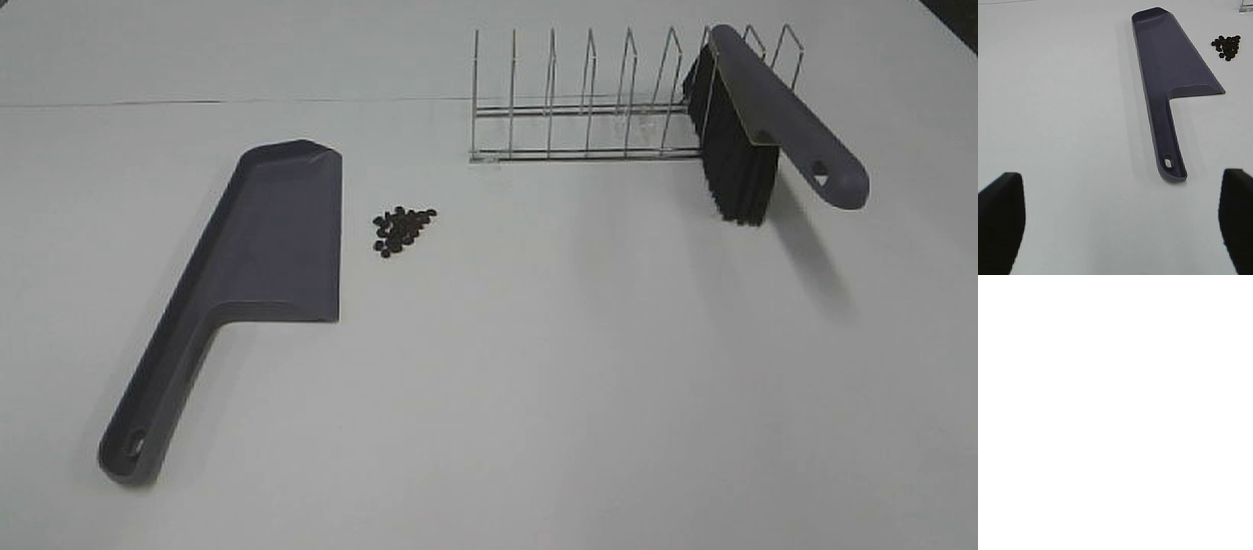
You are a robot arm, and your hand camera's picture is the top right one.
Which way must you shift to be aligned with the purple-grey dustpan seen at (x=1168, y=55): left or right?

Right.

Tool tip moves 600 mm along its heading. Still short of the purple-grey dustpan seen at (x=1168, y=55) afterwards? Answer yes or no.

No.

